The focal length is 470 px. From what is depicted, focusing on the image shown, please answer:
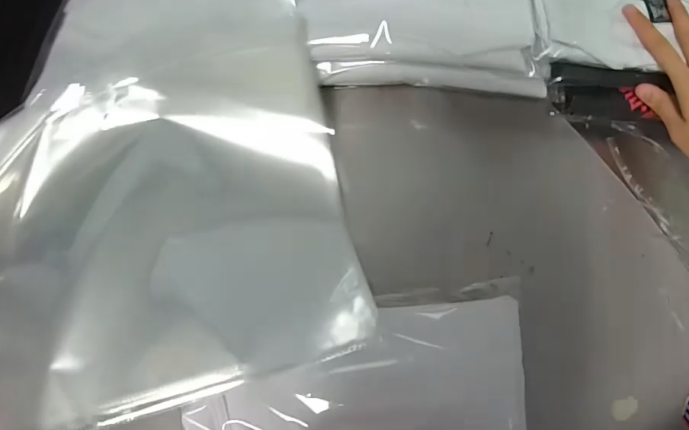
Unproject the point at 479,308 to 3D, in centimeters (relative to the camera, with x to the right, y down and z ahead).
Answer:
(9.8, 6.8, 32.6)

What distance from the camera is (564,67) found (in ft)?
1.091

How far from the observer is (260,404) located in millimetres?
312

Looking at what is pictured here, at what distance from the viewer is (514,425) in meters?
0.299

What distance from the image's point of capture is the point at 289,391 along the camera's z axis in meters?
0.313

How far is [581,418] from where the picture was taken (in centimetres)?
31.4

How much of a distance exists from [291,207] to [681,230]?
336 millimetres

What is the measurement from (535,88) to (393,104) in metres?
0.117

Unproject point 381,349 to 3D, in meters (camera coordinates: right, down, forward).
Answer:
(0.025, 0.094, 0.319)

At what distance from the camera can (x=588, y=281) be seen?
33.7 cm

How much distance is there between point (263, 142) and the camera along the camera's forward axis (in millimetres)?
345

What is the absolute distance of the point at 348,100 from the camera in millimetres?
391

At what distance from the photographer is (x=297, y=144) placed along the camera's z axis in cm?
35.0

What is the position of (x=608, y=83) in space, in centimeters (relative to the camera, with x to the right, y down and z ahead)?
(20.6, -11.6, 32.6)
